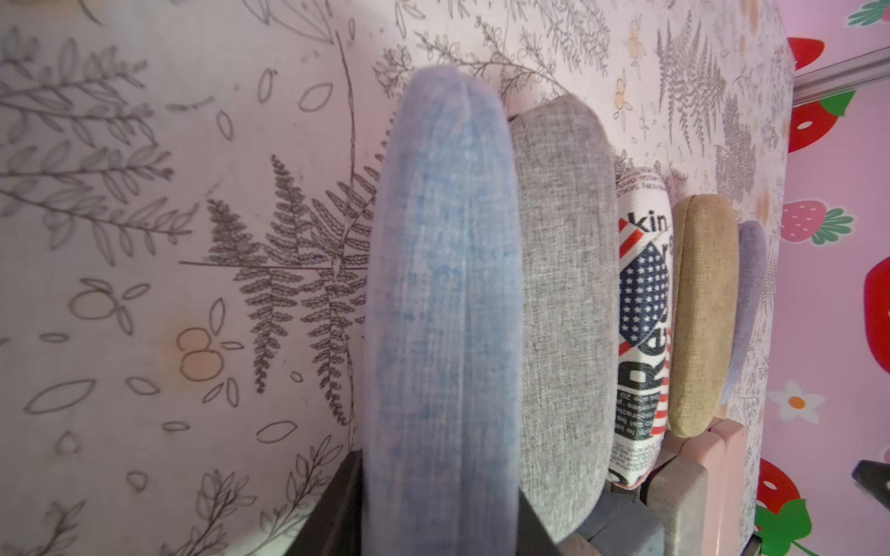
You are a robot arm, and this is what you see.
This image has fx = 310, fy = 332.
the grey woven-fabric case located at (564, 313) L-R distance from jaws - right 47 mm
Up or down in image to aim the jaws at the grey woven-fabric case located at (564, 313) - up
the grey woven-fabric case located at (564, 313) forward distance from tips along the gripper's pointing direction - 34 mm
